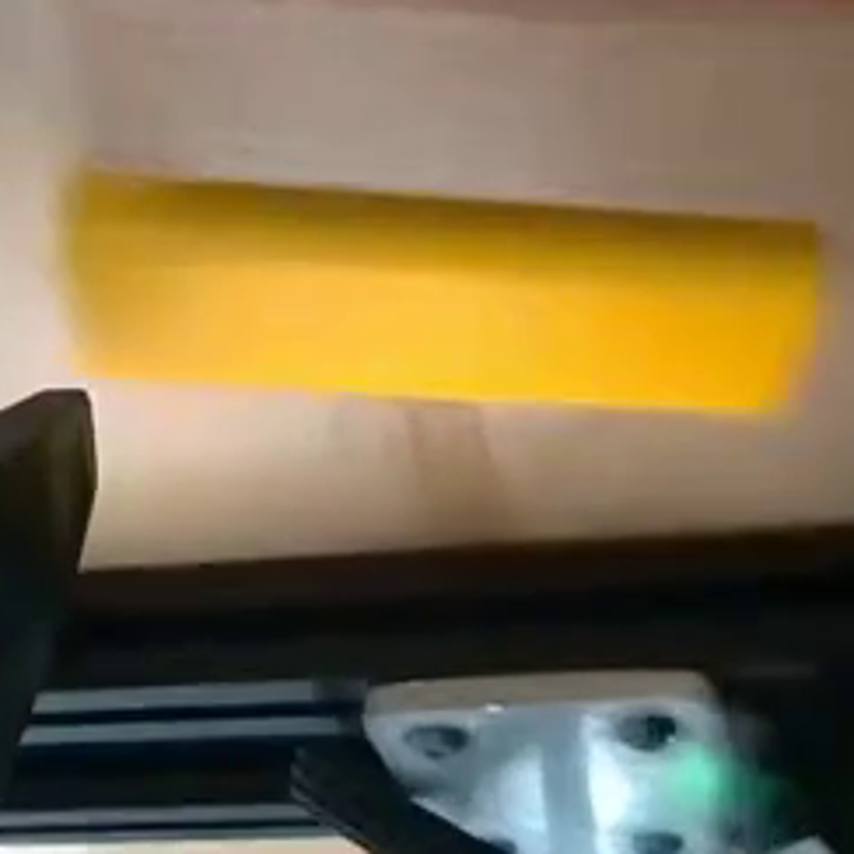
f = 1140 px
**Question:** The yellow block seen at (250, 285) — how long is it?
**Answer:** It's 75 mm long.

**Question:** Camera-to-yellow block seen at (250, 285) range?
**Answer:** That's 113 mm.

